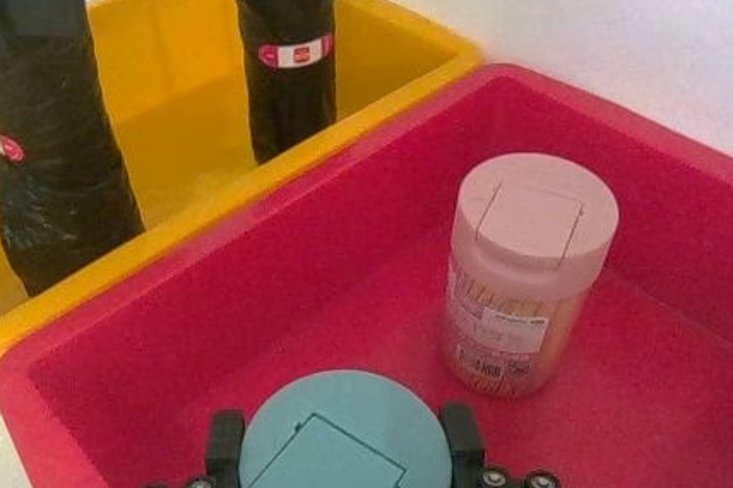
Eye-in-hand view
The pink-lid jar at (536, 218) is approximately 4.3 centimetres in width.
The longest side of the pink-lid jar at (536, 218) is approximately 8.7 centimetres.
